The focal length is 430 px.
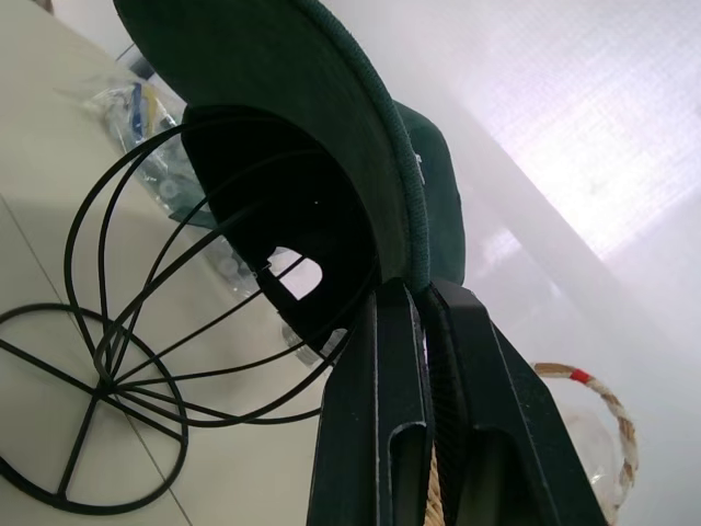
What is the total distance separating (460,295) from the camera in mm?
82

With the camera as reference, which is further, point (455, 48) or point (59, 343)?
point (455, 48)

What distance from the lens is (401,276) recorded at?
0.308ft

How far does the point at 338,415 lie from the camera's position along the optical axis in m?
0.062

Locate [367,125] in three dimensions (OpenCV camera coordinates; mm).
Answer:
(5, -30, 94)

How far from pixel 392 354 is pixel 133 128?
538mm

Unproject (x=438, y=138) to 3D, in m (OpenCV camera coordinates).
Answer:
(0.041, -0.056, 0.192)

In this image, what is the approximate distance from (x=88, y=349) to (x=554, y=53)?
0.698 m

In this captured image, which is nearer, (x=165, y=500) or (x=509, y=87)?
(x=165, y=500)

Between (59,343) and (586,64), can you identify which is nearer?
(59,343)

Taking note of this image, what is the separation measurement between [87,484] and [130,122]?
0.430m

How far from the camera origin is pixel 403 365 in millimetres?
66

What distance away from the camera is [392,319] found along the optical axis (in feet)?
0.248

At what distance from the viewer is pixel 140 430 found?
0.833 feet

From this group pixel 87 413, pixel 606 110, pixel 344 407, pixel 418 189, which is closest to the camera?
pixel 344 407

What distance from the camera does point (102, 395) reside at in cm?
24.7

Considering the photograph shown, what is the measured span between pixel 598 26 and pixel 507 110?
172 mm

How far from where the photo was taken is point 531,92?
641mm

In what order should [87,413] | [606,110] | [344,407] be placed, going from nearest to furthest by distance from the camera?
[344,407], [87,413], [606,110]

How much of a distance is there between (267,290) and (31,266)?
17.0 cm

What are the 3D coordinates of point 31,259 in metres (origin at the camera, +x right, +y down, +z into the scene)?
(-0.207, -0.003, 0.281)

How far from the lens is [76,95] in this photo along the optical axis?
498 mm
